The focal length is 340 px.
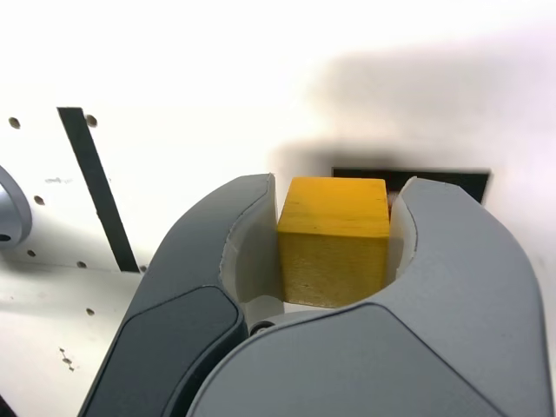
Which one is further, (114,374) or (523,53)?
(523,53)

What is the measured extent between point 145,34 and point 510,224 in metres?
0.261

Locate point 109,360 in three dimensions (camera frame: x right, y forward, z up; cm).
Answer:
(-3.1, 6.3, -2.8)

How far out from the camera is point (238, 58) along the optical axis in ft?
0.651

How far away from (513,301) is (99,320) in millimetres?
388

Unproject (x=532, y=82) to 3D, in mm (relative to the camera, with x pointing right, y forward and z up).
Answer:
(138, 179, 67)

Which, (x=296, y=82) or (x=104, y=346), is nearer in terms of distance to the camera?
(x=296, y=82)

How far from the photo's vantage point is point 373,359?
0.054 meters

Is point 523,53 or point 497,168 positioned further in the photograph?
point 497,168

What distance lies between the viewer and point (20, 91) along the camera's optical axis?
23.3 cm

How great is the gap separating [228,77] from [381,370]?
19.1 centimetres

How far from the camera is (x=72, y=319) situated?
0.366m

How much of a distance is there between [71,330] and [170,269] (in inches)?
14.95

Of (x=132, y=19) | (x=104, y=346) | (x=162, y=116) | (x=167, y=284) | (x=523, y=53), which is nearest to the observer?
(x=167, y=284)

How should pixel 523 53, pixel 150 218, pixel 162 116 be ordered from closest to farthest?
pixel 523 53 → pixel 162 116 → pixel 150 218

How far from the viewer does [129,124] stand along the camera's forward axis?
233 mm

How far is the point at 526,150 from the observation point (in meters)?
0.197

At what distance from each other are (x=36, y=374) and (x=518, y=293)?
567 mm

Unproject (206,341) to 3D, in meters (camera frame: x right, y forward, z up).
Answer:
(-0.013, 0.064, -0.025)

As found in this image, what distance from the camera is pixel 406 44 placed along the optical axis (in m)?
0.181

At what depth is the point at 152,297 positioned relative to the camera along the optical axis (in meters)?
0.075

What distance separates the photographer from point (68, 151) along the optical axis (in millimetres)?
252

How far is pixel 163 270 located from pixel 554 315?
0.301 metres
